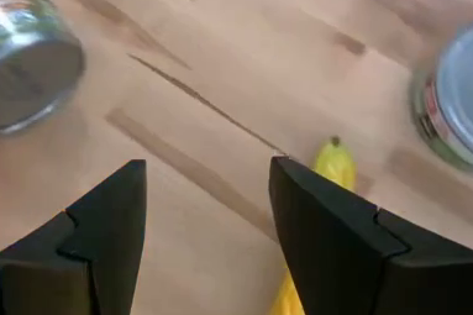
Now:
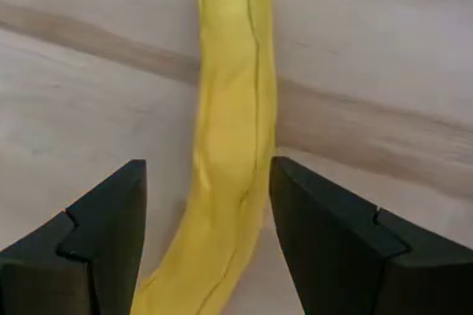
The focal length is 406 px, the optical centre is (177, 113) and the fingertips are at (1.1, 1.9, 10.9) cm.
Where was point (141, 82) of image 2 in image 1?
[245, 229]
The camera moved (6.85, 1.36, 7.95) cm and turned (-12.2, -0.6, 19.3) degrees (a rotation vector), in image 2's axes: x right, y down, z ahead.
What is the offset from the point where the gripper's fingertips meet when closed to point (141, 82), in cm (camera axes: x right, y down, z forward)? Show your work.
Match in image 1: (245, 229)
Lens distortion: small
Without the rotation = (245, 229) rotated by (12.2, 0.6, -19.3) degrees = (267, 113)
Parallax in x = 267 - 141 = 126 px
Pixels from centre = 267 - 177 = 90 px
Depth = (focal length * move right - pixels from centre * move ahead) / parallax = (406 * 6.85 - 90 * 7.95) / 126 = (2781.1 - 715.5) / 126 = 2065.6 / 126 = 16.4 cm
Right of the camera = (x - centre x) * depth / focal length = (141 - 177) * 16.4 / 406 = -1.5 cm
Down from the camera = (y - centre y) * depth / focal length = (82 - 113) * 16.4 / 406 = -1.3 cm
Offset = (right, down, depth) - fingertips = (-1.5, -1.3, 16.4) - (1.1, 1.9, 10.9) = (-2.6, -3.2, 5.5) cm
Between the fingers? no
